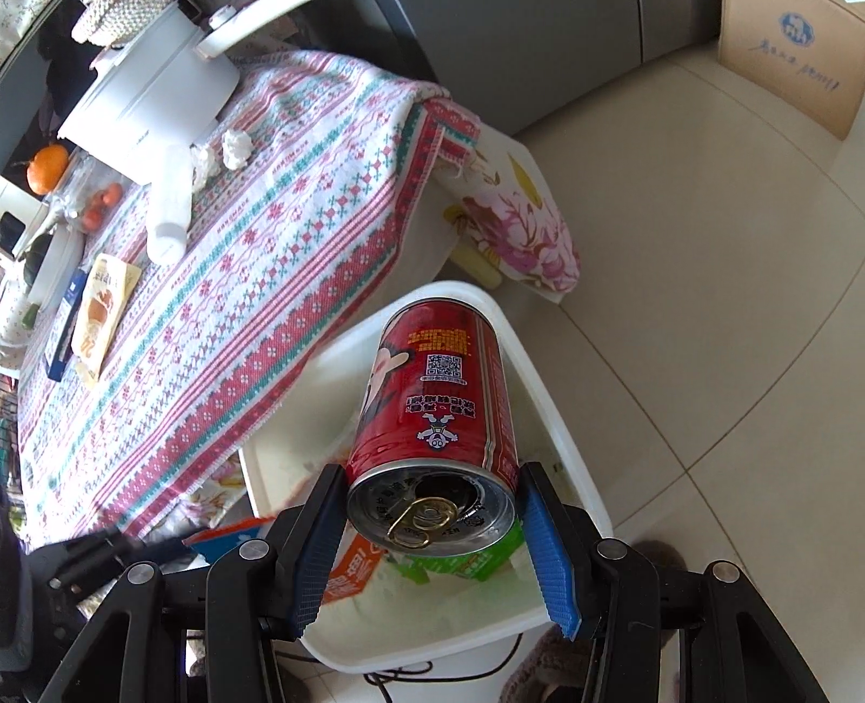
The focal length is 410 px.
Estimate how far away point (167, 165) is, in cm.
32.9
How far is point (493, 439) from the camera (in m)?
0.09
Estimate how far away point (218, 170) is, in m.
0.34
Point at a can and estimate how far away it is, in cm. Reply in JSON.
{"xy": [432, 432], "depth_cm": 9.0}
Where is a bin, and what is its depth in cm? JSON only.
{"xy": [562, 432], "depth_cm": 21.8}
